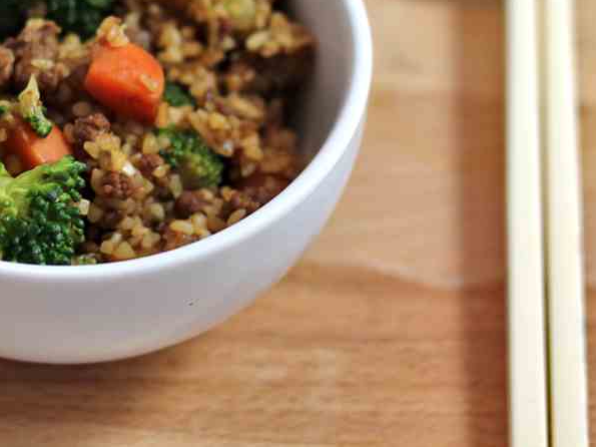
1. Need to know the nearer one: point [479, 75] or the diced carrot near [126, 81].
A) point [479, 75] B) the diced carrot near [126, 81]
B
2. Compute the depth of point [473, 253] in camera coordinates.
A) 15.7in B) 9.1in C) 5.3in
A
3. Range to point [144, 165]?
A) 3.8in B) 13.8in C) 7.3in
B
